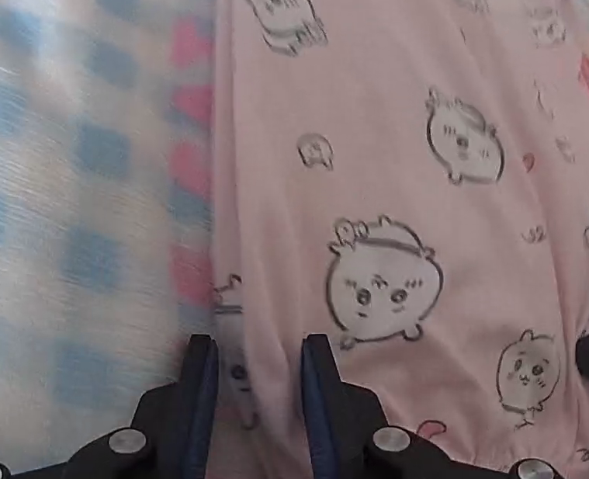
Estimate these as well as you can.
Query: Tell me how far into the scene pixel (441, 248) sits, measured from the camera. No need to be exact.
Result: Around 15 cm.
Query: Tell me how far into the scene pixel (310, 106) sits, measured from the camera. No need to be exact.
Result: Around 14 cm.
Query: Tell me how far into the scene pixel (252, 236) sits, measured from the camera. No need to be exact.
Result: Around 12 cm.
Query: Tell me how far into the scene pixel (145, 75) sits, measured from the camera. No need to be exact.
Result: Around 13 cm.
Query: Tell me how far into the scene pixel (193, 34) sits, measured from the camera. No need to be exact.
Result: Around 15 cm.
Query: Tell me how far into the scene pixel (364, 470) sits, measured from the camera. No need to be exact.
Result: Around 7 cm.
